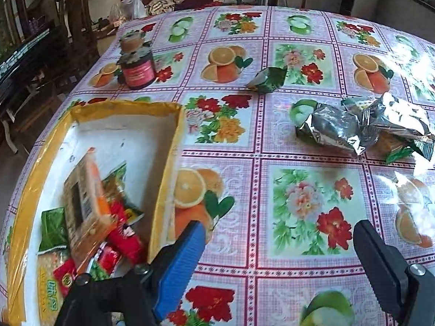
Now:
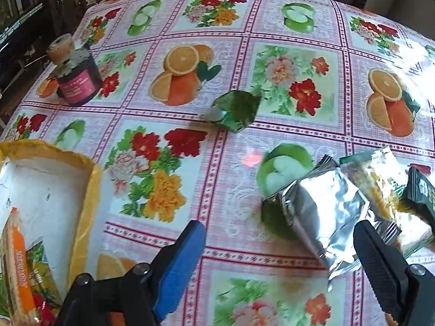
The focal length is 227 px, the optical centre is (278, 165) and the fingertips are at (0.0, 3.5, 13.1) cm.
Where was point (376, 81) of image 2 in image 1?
[359, 61]
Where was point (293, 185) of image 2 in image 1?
[314, 112]
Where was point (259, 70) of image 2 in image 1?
[279, 59]
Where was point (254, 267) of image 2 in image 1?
[297, 161]
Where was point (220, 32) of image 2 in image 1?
[247, 37]
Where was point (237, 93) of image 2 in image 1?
[271, 69]
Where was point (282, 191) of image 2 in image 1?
[308, 120]
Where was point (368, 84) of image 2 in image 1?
[353, 63]
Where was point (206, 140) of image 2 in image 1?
[252, 99]
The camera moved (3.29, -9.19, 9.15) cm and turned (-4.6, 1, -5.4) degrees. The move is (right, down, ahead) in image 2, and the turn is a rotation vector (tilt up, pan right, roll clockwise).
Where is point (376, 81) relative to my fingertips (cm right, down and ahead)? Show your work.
Match in image 1: (359, 61)
Lens distortion: too large to triangulate
Depth ≈ 23.7 cm
Right of the camera ≈ 11.6 cm
Down from the camera ≈ -9.9 cm
Offset = (right, down, depth) - fingertips = (11.6, -9.9, 23.7) - (0.0, 3.5, 13.1) = (11.6, -13.4, 10.6) cm
Would the fingertips close on that exact spot? no
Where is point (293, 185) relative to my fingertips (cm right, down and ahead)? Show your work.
Match in image 1: (314, 112)
Lens distortion: small
With the camera's turn undone = (314, 112) rotated by (4.6, -1, 5.4) degrees = (316, 96)
Disparity in y = 96 - 185 = -89 px
Pixels from centre = 96 - 165 = -69 px
Depth = (focal length · move down - pixels from centre · move ahead) / disparity = (227 · (-9.19) - (-69) · 9.15) / (-89) = (-2086.13 - (-631.35)) / (-89) = -1454.78 / (-89) = 16.3 cm
Right of the camera = (x - centre x) · depth / focal length = (293 - 278) · 16.3 / 227 = 1.1 cm
Down from the camera = (y - centre y) · depth / focal length = (185 - 165) · 16.3 / 227 = 1.4 cm
Offset = (right, down, depth) - fingertips = (1.1, 1.4, 16.3) - (0.0, 3.5, 13.1) = (1.1, -2.1, 3.2) cm
Would the fingertips close on that exact spot? no
